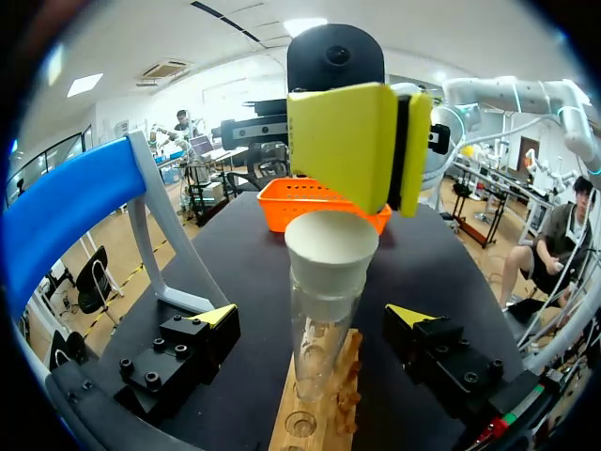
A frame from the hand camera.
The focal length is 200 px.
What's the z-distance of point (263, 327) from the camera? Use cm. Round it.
Its depth is about 25 centimeters.
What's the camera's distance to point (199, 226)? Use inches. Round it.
Roughly 81 inches.
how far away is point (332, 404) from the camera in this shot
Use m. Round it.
0.14 meters from the camera.
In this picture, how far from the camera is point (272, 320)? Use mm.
I'd estimate 265 millimeters.
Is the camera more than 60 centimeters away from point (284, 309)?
No
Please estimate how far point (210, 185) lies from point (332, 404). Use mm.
Somewhere around 2662 millimeters.
